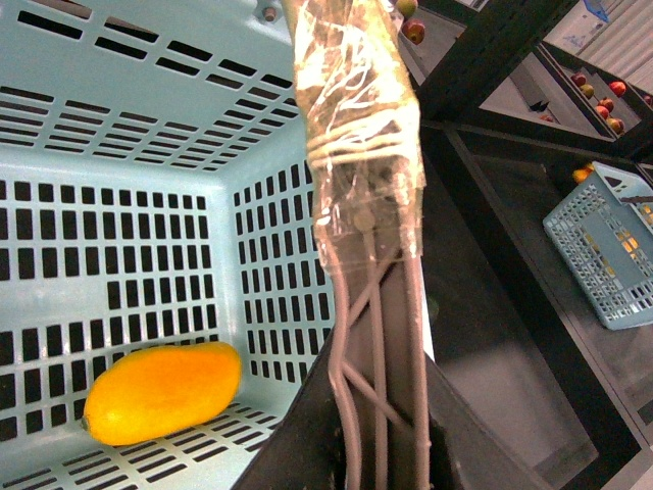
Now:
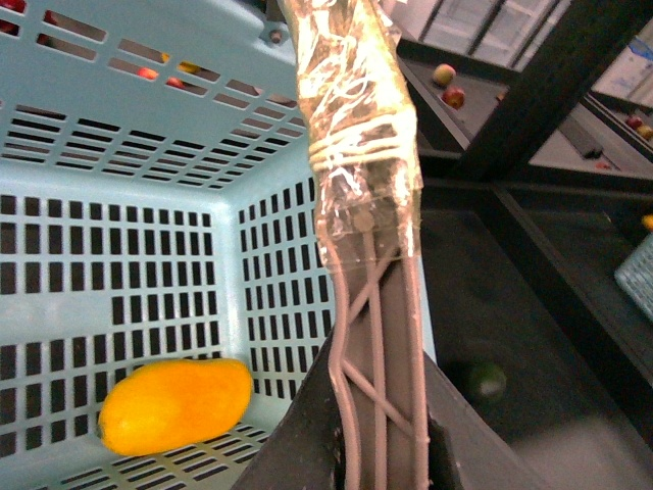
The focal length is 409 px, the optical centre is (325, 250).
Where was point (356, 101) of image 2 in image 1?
moved
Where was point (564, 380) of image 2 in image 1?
[489, 312]
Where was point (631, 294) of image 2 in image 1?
[554, 240]
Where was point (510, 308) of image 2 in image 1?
[448, 246]
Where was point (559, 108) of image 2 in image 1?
[515, 50]
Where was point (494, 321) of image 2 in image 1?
[432, 256]
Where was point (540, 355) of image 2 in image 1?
[470, 290]
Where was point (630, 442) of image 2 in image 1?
[535, 365]
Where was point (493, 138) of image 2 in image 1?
[449, 75]
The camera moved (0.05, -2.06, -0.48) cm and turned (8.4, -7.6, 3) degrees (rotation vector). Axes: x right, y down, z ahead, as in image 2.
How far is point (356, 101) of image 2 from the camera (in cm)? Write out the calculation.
Same point in image 1: it moved, so can't triangulate
Depth: about 7.5 cm
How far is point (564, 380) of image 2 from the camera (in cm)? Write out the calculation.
Same point in image 1: (489, 312)
Lens distortion: small
Corrected for the turn = (489, 312) rotated by (-8.4, 7.6, -3) degrees = (568, 371)
Shift in y = 371 - 380 = -9 px, too small to triangulate
Depth: about 75.6 cm
